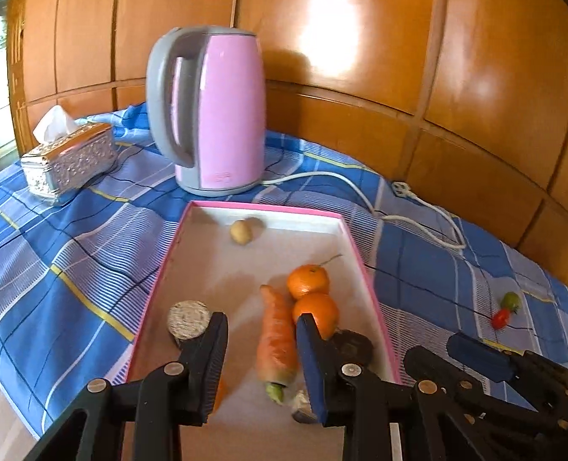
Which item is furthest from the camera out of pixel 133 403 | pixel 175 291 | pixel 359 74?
pixel 359 74

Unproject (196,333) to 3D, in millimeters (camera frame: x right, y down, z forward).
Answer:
(-60, 71, 162)

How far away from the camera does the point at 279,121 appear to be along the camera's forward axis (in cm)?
49.7

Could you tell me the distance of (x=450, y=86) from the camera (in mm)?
353

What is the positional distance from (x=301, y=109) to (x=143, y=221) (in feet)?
1.18

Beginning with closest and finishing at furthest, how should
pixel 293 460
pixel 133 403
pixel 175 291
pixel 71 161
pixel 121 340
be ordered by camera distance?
pixel 133 403 < pixel 293 460 < pixel 121 340 < pixel 175 291 < pixel 71 161

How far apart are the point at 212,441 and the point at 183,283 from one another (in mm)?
141

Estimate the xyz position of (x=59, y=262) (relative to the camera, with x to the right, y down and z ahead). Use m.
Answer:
(-0.246, 0.030, 0.206)

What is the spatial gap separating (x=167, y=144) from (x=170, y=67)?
9.2cm

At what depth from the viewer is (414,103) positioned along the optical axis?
1.318 ft

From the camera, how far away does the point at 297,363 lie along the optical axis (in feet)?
0.52

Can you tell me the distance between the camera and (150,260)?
0.791 feet

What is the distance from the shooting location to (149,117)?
9.56 inches

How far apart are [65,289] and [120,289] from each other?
0.07 m

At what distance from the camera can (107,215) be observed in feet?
0.99

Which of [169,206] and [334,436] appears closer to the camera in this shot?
[334,436]

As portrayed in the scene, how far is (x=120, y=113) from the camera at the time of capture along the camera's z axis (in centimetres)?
54.6

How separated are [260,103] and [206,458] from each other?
0.39 meters

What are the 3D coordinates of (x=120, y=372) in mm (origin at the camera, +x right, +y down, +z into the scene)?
(-119, 104, 141)

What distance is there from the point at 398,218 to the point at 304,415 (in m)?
0.29

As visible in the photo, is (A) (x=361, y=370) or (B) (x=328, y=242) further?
(B) (x=328, y=242)

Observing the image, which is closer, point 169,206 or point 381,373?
point 381,373

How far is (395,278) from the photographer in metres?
0.29
